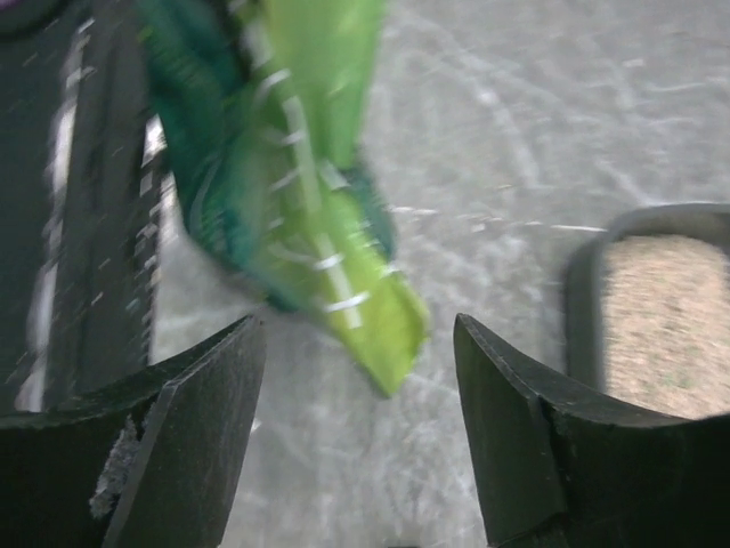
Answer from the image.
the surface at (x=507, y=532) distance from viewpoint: 89mm
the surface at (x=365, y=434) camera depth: 349mm
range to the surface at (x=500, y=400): 93mm
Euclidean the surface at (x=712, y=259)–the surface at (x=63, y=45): 601mm
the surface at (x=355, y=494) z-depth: 343mm
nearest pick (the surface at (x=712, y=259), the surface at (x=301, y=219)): the surface at (x=301, y=219)
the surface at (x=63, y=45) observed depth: 313mm
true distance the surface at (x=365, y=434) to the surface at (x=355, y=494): 46mm
